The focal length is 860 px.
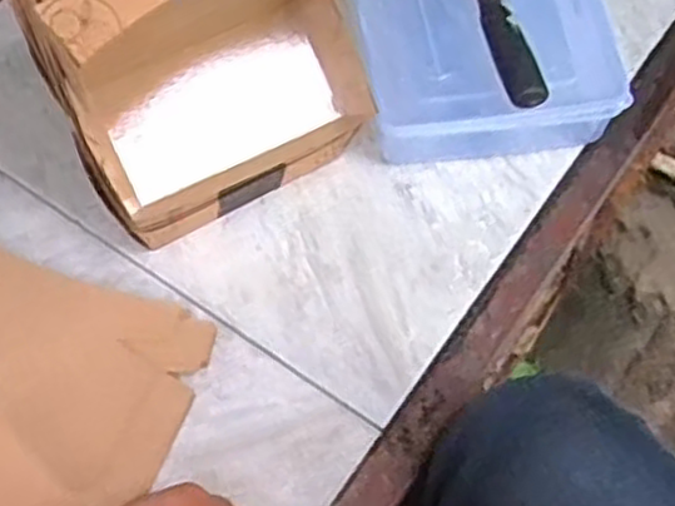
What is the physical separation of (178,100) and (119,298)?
15.1 cm

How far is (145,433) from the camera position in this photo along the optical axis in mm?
569

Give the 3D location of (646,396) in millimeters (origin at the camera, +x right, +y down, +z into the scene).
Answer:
(436, 207, 1257)

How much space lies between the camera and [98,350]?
599mm

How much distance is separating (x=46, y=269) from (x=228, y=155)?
162mm

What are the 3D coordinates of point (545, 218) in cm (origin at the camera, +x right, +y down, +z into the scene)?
(15.5, -2.5, 67.1)

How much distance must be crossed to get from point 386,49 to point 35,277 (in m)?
0.324

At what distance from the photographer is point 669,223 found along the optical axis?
1369mm

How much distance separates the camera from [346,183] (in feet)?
2.210

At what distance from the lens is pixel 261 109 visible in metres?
0.633

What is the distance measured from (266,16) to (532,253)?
0.260 meters

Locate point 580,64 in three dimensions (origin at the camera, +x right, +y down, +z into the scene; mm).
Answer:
(179, -140, 669)

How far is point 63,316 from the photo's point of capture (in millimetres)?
615

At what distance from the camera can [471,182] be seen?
2.239ft

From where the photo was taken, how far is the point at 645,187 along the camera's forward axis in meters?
1.400

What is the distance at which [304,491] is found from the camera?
0.564 m

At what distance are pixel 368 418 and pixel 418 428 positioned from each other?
35 mm

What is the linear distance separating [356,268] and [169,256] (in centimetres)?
14.1
